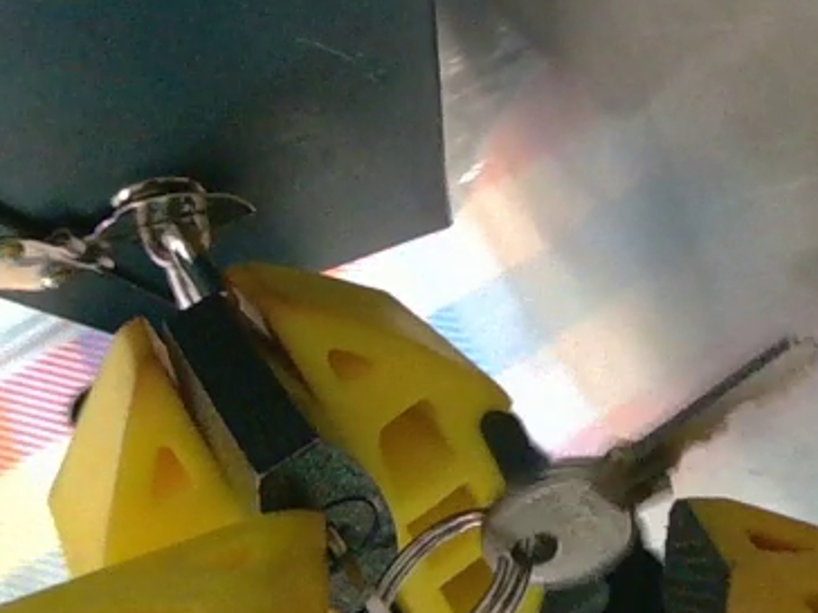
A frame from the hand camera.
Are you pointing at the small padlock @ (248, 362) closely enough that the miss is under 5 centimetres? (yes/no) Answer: Yes.
